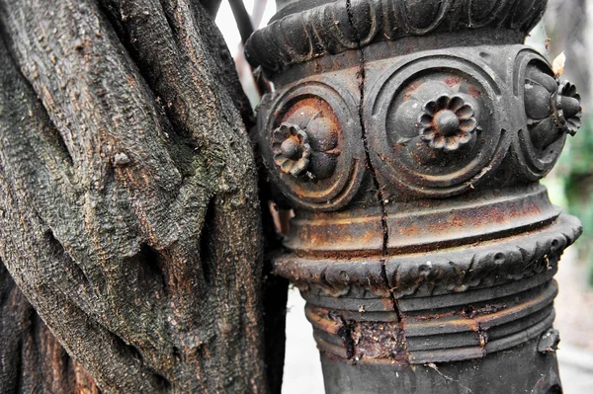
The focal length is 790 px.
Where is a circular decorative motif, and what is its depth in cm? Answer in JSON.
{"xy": [436, 125], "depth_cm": 57.1}
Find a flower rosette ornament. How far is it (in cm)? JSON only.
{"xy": [448, 122], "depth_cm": 56.3}
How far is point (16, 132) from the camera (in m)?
0.562
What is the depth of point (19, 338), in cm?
67.4
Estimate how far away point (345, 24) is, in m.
0.601
